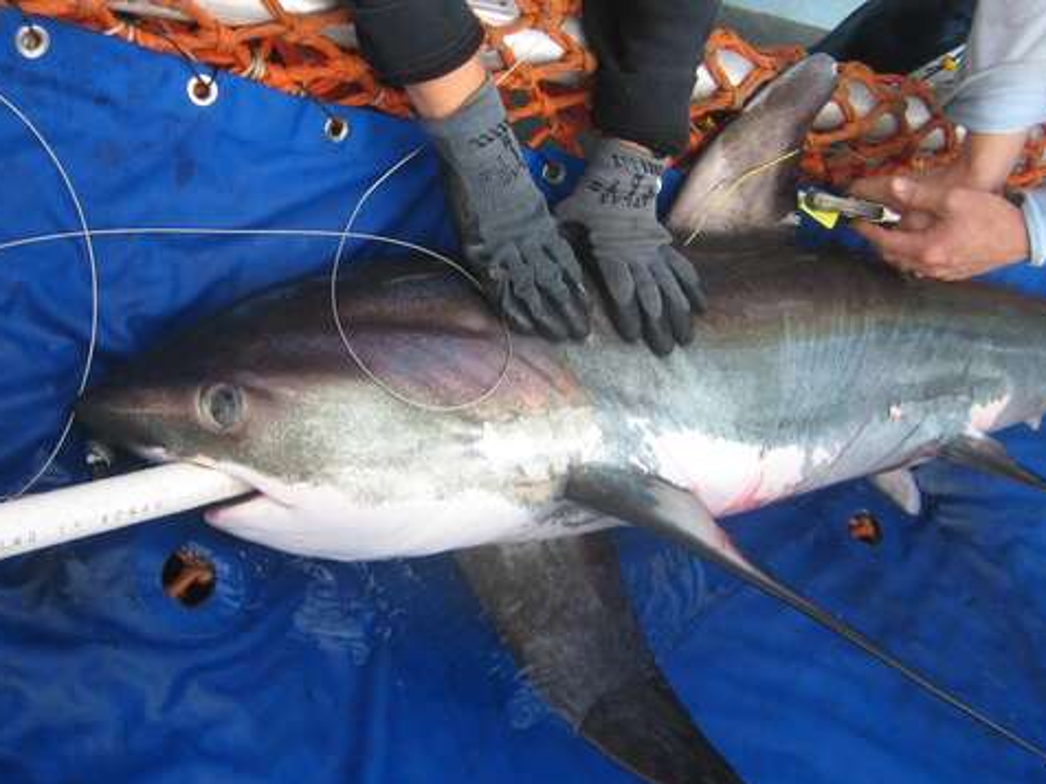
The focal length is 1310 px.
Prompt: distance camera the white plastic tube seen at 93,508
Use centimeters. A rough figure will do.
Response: Somewhere near 100 centimeters.

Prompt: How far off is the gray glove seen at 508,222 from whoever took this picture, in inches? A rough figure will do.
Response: Close to 47 inches.

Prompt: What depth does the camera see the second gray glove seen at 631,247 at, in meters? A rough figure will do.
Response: About 1.24 meters from the camera.

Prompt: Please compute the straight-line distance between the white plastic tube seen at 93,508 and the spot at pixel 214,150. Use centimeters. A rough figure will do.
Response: Around 40 centimeters.

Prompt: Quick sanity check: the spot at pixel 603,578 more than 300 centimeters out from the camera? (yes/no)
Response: No

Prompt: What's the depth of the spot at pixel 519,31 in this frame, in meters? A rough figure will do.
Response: That's 1.28 meters.

